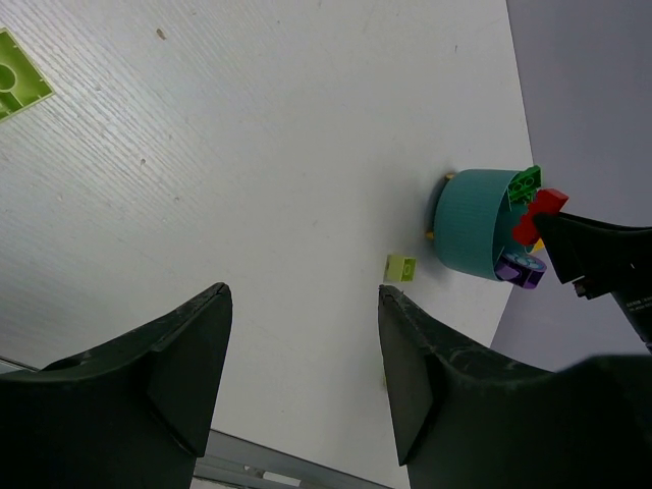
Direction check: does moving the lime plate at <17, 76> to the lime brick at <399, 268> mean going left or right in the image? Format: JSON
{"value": "right"}
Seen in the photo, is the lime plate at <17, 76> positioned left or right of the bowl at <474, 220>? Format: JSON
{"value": "left"}
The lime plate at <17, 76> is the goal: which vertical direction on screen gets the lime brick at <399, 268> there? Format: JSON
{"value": "up"}
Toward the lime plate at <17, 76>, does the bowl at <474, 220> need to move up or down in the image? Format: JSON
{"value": "up"}
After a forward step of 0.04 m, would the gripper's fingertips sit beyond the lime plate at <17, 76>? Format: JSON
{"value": false}
